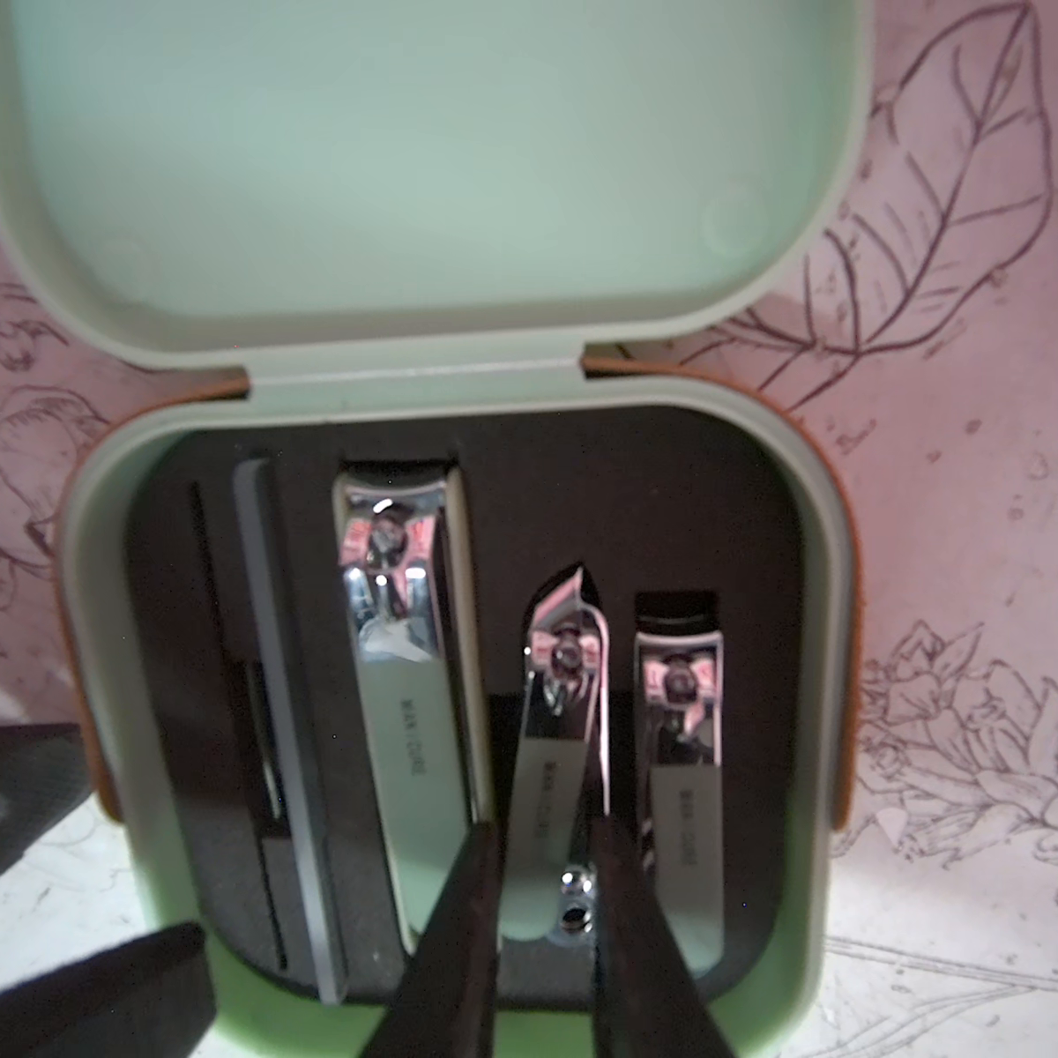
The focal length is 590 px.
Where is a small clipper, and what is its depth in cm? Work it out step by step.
Location: (678, 641)
Opposite edges: (638, 783), (720, 783)
Size in pixels = 720 - 638 = 82 px
Real size ~ 1.2 cm
Depth = focal length * real size / size in pixels = 590 * 1.2 / 82 = 8.6 cm
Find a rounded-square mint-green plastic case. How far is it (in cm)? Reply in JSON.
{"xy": [373, 200], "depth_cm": 8.0}
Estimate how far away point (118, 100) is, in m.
0.08
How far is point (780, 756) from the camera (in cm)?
9.0
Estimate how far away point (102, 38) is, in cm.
7.7
